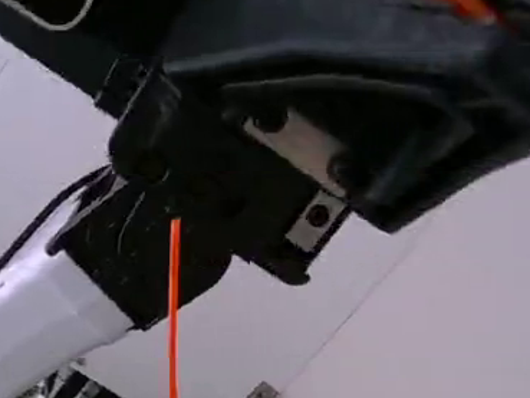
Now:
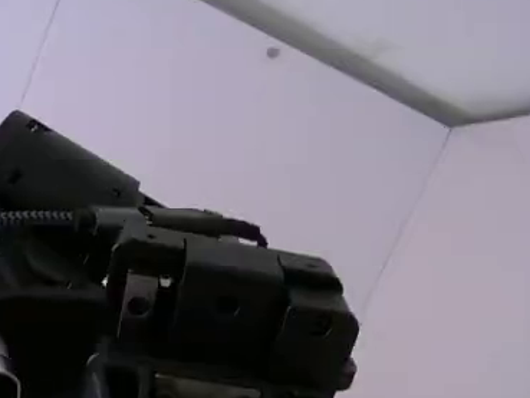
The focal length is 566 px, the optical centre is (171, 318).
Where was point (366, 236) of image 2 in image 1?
hidden
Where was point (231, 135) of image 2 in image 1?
hidden
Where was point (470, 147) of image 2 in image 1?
out of view
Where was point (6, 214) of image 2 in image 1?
moved
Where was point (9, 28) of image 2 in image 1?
out of view
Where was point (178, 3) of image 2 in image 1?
out of view
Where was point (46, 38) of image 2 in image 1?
out of view
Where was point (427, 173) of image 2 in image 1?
out of view
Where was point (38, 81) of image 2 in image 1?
out of view
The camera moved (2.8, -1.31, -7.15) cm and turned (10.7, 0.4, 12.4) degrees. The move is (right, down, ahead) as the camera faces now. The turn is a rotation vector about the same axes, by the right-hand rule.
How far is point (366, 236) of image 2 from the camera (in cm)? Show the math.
Same point in image 1: hidden, so can't triangulate
Depth: about 87.1 cm
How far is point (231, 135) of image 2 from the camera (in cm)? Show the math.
Same point in image 1: hidden, so can't triangulate
Depth: about 82.1 cm
